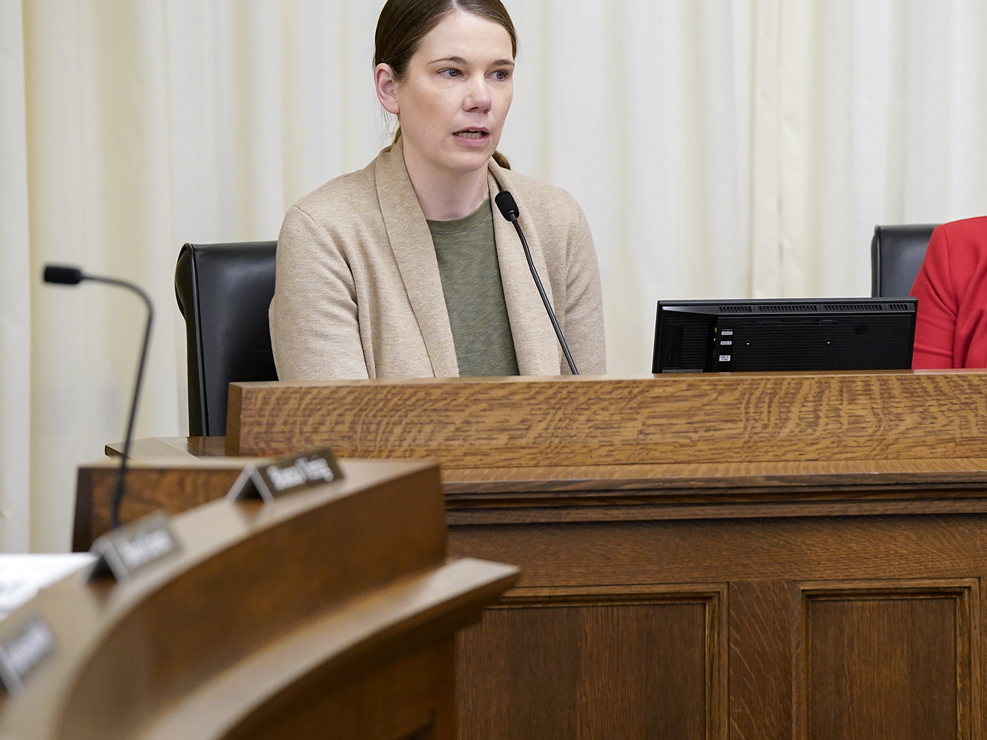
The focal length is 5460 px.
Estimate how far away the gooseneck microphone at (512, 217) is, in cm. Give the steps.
Edges: (501, 191), (575, 374)
True span across the line of sight ~ 22.5 cm
Span in the image = sqrt((575 - 501)**2 + (374 - 191)**2) = 197 px
Depth = focal length * true span / span in the image = 5460 * 22.5 / 197 = 623.6 cm
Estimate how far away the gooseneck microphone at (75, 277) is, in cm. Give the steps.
Edges: (47, 264), (120, 524)
True span across the line of sight ~ 22.3 cm
Span in the image = sqrt((120 - 47)**2 + (524 - 264)**2) = 270 px
Depth = focal length * true span / span in the image = 5460 * 22.3 / 270 = 451.0 cm
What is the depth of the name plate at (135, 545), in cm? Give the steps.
Edges: (93, 573), (174, 532)
True span across the line of sight ~ 5.5 cm
Span in the image = sqrt((174 - 93)**2 + (573 - 532)**2) = 91 px
Depth = focal length * true span / span in the image = 5460 * 5.5 / 91 = 330.0 cm
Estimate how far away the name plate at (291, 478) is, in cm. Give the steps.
Edges: (225, 497), (341, 470)
True span across the line of sight ~ 8.8 cm
Span in the image = sqrt((341 - 225)**2 + (497 - 470)**2) = 119 px
Depth = focal length * true span / span in the image = 5460 * 8.8 / 119 = 403.8 cm
